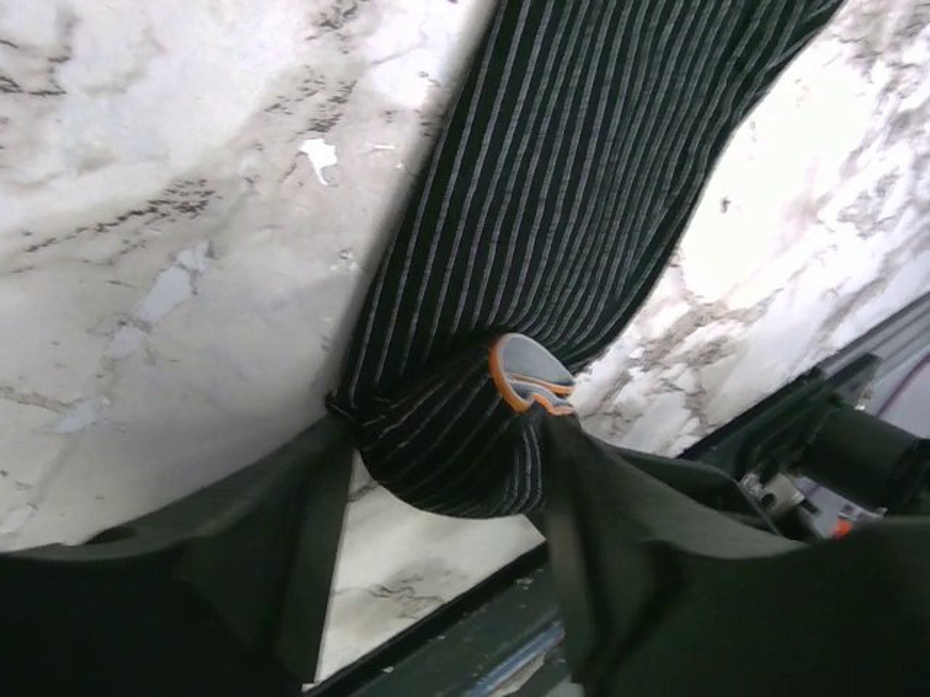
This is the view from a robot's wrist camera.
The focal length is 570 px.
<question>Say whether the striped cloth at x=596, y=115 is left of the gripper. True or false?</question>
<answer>False</answer>
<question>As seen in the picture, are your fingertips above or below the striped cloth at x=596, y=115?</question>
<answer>Below</answer>
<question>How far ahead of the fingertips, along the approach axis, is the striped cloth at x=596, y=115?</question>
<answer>Around 0.063m</answer>
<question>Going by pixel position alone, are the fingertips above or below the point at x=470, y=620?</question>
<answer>Above</answer>
